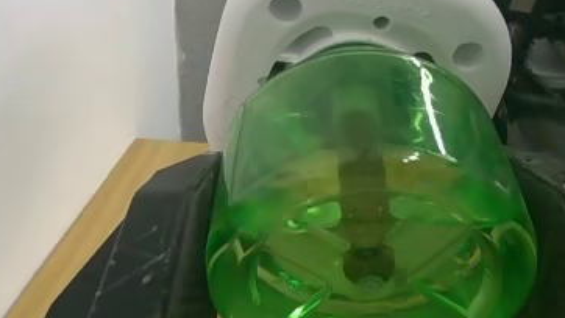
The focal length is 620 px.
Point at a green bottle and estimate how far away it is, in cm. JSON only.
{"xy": [372, 247], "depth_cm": 7.7}
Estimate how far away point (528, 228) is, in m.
0.07
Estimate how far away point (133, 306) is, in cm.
6.2
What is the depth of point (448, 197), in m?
0.07
